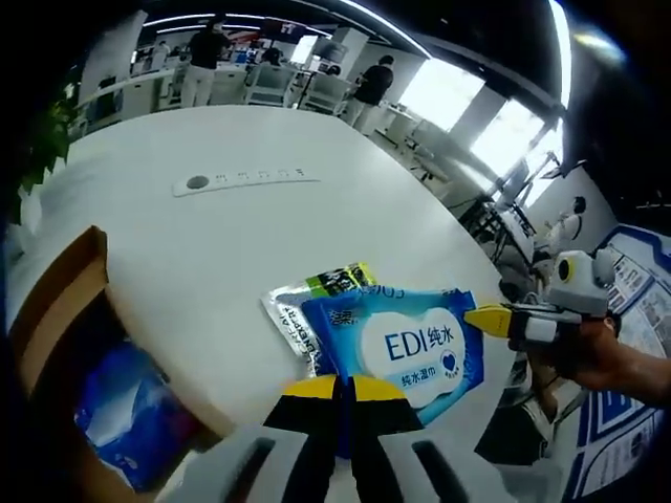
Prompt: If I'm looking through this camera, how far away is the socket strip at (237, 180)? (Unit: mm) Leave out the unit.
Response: 337

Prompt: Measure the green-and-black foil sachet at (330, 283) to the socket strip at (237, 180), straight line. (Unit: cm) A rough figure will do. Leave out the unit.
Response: 25

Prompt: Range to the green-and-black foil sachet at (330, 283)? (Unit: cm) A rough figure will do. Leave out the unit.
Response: 29

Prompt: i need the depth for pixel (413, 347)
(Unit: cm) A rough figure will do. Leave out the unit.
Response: 13

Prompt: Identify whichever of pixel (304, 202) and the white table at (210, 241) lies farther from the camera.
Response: pixel (304, 202)

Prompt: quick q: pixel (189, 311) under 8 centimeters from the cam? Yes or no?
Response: No.

